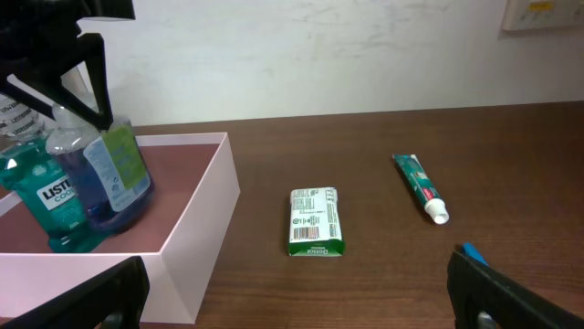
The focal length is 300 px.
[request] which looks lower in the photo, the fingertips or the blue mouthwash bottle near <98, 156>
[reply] the fingertips
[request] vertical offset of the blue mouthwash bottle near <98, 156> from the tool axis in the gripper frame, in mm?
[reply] down: 44mm
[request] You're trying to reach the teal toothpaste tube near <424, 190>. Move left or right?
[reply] right
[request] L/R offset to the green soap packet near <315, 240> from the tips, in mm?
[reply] right: 24mm
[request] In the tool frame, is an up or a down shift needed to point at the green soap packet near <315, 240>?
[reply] down
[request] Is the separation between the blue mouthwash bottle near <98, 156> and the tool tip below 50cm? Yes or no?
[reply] yes
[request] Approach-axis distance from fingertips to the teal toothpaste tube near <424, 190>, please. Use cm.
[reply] 23.6cm
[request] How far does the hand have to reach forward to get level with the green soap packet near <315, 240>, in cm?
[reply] 16.2cm
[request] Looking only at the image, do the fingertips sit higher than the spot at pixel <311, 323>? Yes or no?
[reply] yes
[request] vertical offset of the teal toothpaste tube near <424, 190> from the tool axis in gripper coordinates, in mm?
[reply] down: 104mm
